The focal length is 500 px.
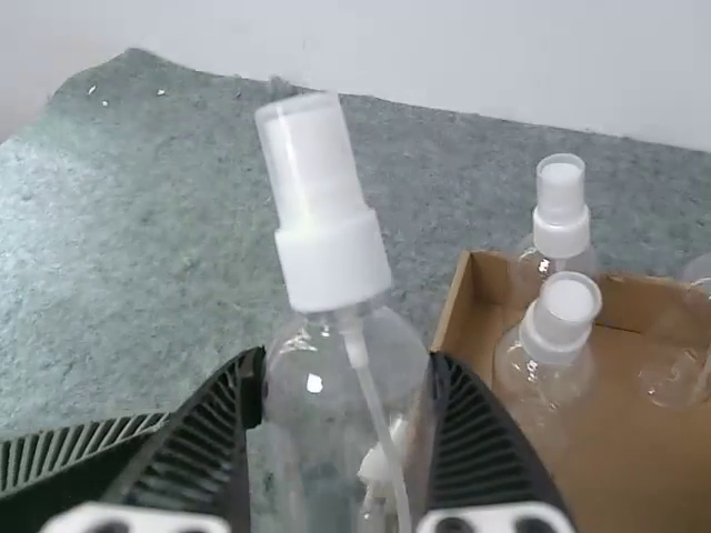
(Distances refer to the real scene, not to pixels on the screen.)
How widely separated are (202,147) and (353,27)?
18.8cm

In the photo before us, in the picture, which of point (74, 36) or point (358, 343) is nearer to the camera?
point (358, 343)

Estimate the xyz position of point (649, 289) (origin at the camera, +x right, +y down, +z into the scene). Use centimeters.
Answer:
(15.5, 1.2, 27.5)

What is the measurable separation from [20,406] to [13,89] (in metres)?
0.74

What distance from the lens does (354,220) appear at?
10.3 cm

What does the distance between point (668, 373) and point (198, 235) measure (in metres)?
0.35

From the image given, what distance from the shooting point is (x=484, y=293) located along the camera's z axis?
32.5 centimetres

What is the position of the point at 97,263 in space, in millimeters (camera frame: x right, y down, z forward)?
(-226, -3, 424)

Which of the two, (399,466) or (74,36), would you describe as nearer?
(399,466)

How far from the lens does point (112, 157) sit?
52.2 cm

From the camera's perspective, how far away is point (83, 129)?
1.860ft

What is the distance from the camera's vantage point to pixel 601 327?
0.31 m

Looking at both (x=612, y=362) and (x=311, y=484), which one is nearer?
(x=311, y=484)

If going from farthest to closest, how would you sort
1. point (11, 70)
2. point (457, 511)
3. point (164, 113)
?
point (11, 70) > point (164, 113) > point (457, 511)

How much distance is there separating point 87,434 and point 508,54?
40.6 cm

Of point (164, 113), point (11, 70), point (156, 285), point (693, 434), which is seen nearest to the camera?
point (693, 434)

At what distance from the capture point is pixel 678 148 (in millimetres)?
408

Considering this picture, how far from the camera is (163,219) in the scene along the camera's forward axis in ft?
1.47

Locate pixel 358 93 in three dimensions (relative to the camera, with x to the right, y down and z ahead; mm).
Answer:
(-8, -180, 521)

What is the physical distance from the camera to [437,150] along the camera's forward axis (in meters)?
0.45

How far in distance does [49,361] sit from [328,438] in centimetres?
33.7

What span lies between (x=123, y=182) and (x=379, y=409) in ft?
1.52

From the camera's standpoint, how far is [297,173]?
100 mm
